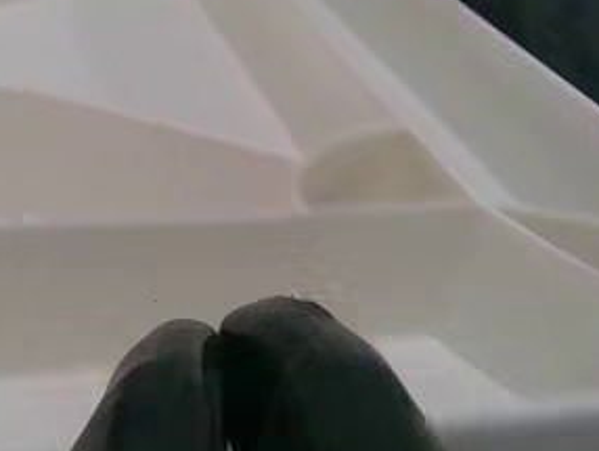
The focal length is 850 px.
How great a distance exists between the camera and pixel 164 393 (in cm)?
7.2

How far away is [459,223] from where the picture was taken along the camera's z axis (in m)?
0.154

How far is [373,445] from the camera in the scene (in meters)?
0.068

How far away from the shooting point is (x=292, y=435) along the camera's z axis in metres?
0.070
